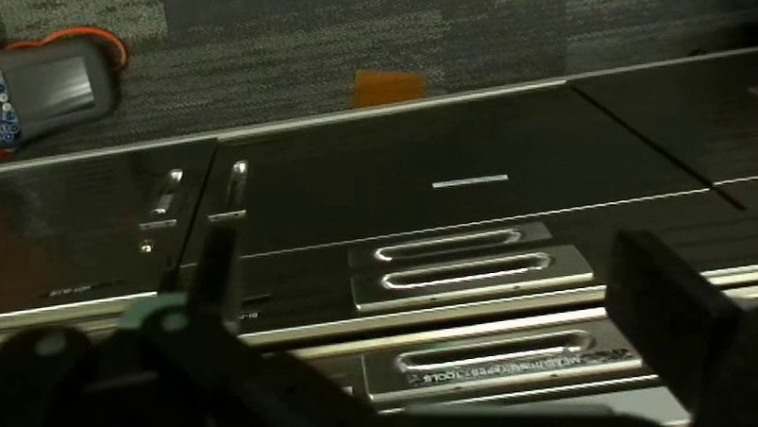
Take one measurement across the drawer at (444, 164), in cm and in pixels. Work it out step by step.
Actual size ≈ 56.9 cm
Endpoints: (203, 200), (635, 136)
Apparent size = √((635 − 203)² + (200 − 136)²) = 437 px
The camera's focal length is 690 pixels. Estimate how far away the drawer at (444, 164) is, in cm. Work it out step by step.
Depth = focal length × actual size / apparent size = 690 × 56.9 / 437 = 89.8 cm
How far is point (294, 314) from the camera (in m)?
0.633
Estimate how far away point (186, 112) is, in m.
1.328
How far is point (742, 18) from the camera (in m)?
1.254
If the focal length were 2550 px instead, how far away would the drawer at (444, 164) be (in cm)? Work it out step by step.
Depth = focal length × actual size / apparent size = 2550 × 56.9 / 437 = 332.0 cm
